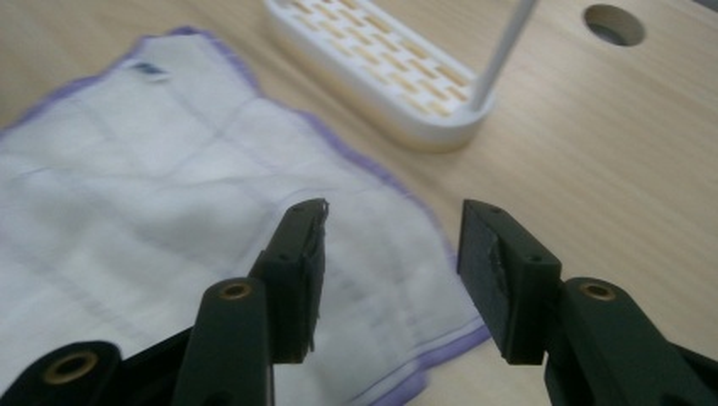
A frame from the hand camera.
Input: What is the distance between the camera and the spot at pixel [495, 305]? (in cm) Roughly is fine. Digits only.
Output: 8
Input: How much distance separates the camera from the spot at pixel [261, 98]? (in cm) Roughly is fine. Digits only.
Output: 23
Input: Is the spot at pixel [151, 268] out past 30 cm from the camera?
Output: No
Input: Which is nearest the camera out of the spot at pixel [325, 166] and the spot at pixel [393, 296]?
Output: spot at pixel [393, 296]
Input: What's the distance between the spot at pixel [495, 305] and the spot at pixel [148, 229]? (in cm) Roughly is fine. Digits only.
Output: 17
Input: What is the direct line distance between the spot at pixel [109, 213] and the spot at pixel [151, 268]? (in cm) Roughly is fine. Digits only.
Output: 4
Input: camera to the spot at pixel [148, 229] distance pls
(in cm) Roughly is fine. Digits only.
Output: 19
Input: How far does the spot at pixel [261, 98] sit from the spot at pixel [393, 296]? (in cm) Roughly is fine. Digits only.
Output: 14
